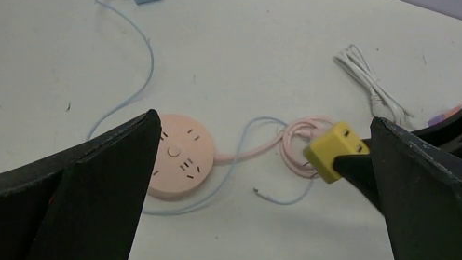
Q1. A person faces the camera. To push the round pink socket toward the yellow plug, which way should they slide it, their left or right?
A1. Left.

Q2. Listing the yellow plug and the round pink socket by position from left to right, someone accidentally reversed the order. Which ended up last, the yellow plug or the round pink socket?
A2. The round pink socket.

